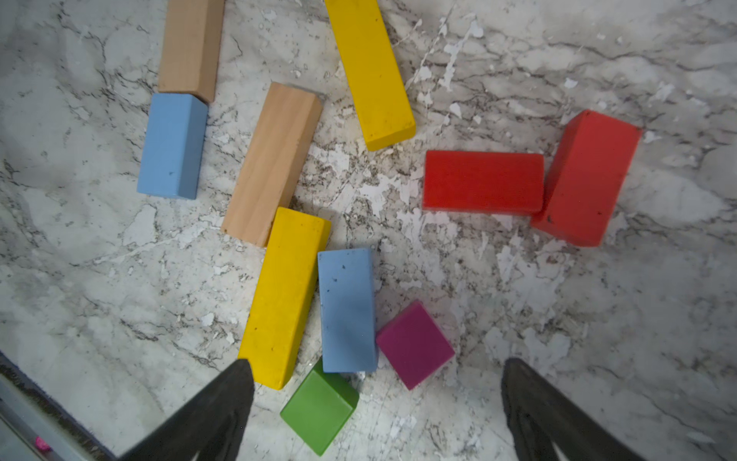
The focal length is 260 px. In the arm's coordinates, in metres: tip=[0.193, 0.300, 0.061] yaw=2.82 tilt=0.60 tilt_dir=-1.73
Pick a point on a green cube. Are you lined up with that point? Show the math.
Green cube: pixel (319, 410)
Going straight down, the gripper lands at: (379, 343)
Offset right in the picture ≈ -0.031 m
Offset up in the picture ≈ -0.033 m
Picture right, in the arm's axes = (cos(yaw), sin(yaw)) = (cos(2.82), sin(2.82)) = (-0.949, 0.316)
Picture up, in the arm's axes = (-sin(yaw), cos(yaw)) = (-0.316, -0.949)
Move = offset right × picture right + offset up × picture up = -0.031 × (-0.949, 0.316) + (-0.033) × (-0.316, -0.949) = (0.040, 0.022) m
New position = tip + move = (0.193, 0.300) + (0.040, 0.022) = (0.233, 0.322) m
Length of the move = √(0.040² + 0.022²) = 0.046 m
Lined up (within 0.02 m)? 0.046 ≥ 0.02, so no
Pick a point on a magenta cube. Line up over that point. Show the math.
Magenta cube: pixel (415, 342)
Going straight down, the gripper lands at: (379, 343)
Offset right in the picture ≈ 0.019 m
Offset up in the picture ≈ 0.001 m
Picture right, in the arm's axes = (cos(yaw), sin(yaw)) = (cos(2.82), sin(2.82)) = (-0.949, 0.316)
Picture up, in the arm's axes = (-sin(yaw), cos(yaw)) = (-0.316, -0.949)
Move = offset right × picture right + offset up × picture up = 0.019 × (-0.949, 0.316) + 0.001 × (-0.316, -0.949) = (-0.018, 0.005) m
New position = tip + move = (0.193, 0.300) + (-0.018, 0.005) = (0.175, 0.305) m
Length of the move = √((-0.018)² + 0.005²) = 0.019 m
Lined up before moving (within 0.02 m)? 0.019 < 0.02, so yes
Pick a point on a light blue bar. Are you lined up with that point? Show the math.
Light blue bar: pixel (171, 145)
Going straight down, the gripper lands at: (379, 343)
Offset right in the picture ≈ -0.130 m
Offset up in the picture ≈ 0.105 m
Picture right, in the arm's axes = (cos(yaw), sin(yaw)) = (cos(2.82), sin(2.82)) = (-0.949, 0.316)
Picture up, in the arm's axes = (-sin(yaw), cos(yaw)) = (-0.316, -0.949)
Move = offset right × picture right + offset up × picture up = -0.130 × (-0.949, 0.316) + 0.105 × (-0.316, -0.949) = (0.090, -0.141) m
New position = tip + move = (0.193, 0.300) + (0.090, -0.141) = (0.283, 0.159) m
Length of the move = √(0.090² + (-0.141)²) = 0.167 m
Lined up (within 0.02 m)? 0.167 ≥ 0.02, so no
